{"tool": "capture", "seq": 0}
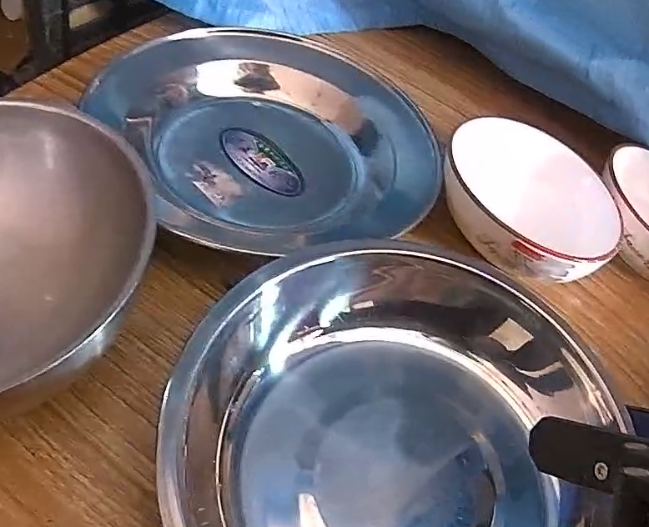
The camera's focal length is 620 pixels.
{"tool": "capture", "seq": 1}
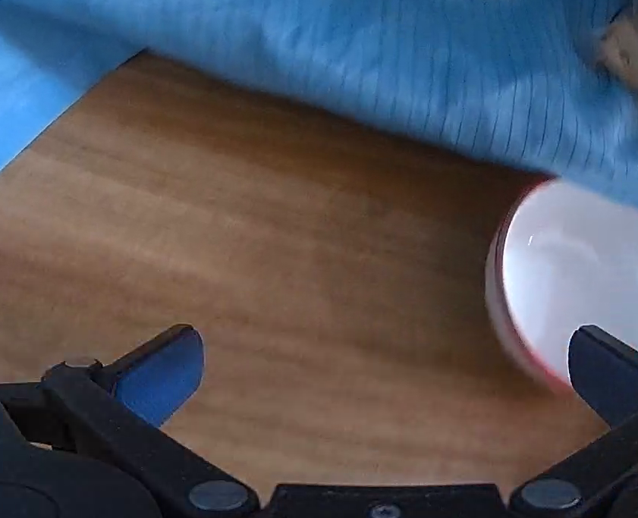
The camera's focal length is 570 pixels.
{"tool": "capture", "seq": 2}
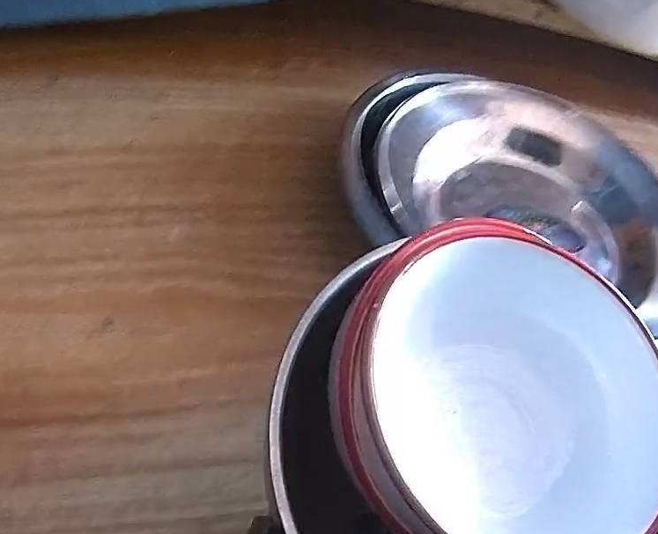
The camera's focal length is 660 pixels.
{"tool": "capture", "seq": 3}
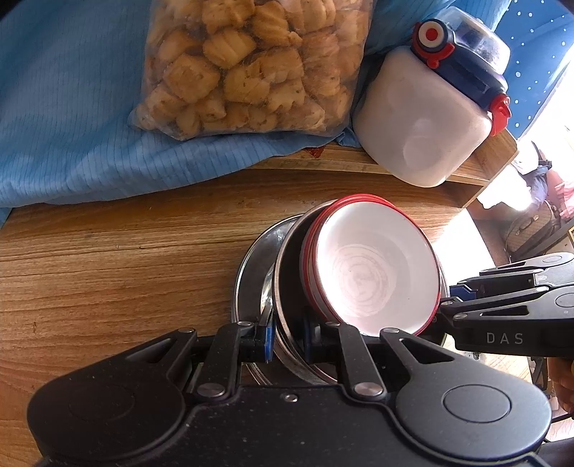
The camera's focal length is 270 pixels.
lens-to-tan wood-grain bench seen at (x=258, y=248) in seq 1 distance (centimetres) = 21.0
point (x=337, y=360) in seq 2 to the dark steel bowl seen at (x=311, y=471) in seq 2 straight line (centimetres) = 2.4
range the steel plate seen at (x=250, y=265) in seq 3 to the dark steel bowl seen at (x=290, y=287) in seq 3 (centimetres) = 4.8
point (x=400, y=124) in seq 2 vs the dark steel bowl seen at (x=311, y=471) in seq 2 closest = dark steel bowl seen at (x=311, y=471) in seq 2
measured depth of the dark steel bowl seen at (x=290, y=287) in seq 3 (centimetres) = 13.9
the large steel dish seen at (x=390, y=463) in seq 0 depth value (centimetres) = 19.9
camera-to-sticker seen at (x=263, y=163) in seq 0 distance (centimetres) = 28.3
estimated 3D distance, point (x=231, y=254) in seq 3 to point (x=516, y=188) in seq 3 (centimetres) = 171.4
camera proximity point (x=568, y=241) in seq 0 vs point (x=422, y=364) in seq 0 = point (x=422, y=364) in seq 0
